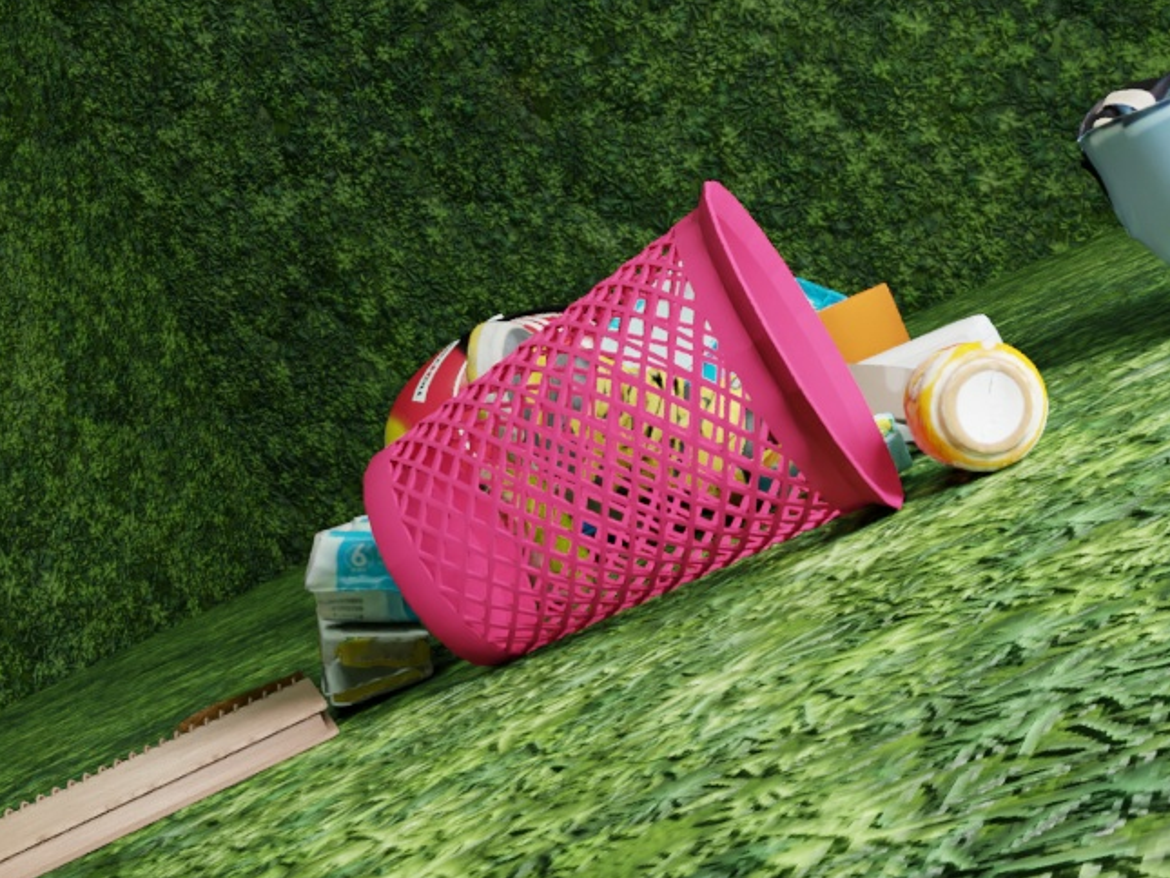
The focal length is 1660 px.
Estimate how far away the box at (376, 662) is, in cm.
101.8
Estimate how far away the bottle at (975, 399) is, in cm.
82.8
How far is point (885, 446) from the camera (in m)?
0.933
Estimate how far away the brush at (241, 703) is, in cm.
109.6
